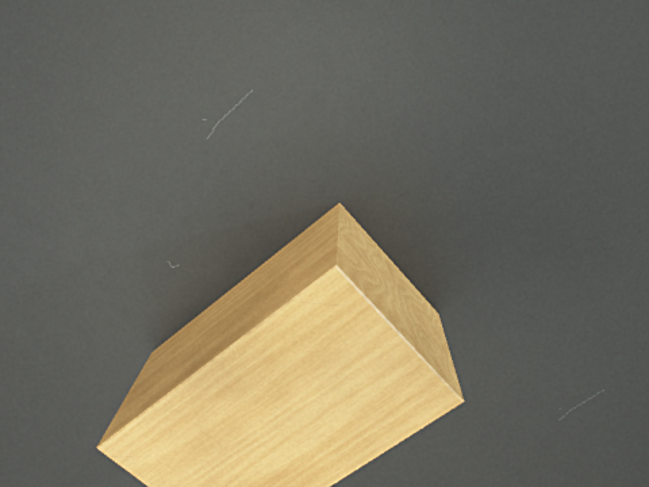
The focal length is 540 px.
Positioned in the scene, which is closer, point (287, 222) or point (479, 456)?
point (287, 222)

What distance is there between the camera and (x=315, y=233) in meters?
0.15

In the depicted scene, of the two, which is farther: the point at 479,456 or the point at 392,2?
the point at 479,456

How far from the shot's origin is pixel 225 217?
0.16 m

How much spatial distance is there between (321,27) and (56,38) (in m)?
0.07

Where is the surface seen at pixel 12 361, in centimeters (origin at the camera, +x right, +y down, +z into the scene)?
(-10.4, 4.0, 18.7)

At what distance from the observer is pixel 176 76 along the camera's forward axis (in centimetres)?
14.8

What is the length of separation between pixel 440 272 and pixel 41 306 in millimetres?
128

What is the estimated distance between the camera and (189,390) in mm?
135

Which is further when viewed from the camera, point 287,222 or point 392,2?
point 287,222

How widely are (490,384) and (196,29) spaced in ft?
0.47

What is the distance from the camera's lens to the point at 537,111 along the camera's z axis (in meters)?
0.15

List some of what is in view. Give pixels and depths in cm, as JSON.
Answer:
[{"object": "block", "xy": [290, 372], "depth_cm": 13.1}]

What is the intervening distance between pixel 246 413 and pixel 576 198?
111 mm

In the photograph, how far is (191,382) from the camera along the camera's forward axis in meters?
0.13

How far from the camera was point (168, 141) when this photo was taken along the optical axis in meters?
0.15

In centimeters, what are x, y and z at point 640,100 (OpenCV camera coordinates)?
(8.7, -3.9, 14.4)

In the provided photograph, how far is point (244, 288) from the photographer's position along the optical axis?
0.529 feet
